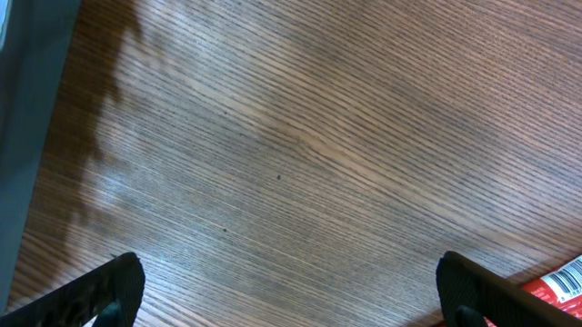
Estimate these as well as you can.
<question>Need to align with the barcode: what's my horizontal and vertical correction? A rough figure will do. Spell it out.</question>
<answer>Right by one hundred forty-seven millimetres, down by fifty-two millimetres.</answer>
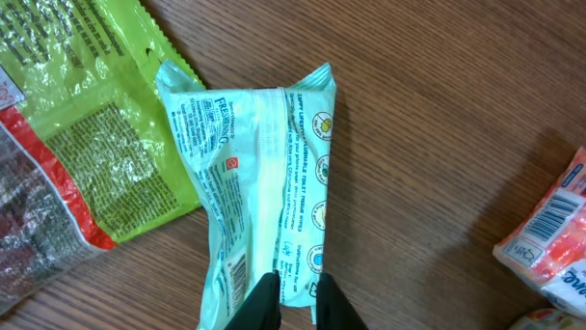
<question>Need to align with the green packet at pixel (92, 182): what's my horizontal and vertical correction? A rough figure will do. Spell it out.</question>
<answer>Left by one hundred millimetres, up by four millimetres.</answer>
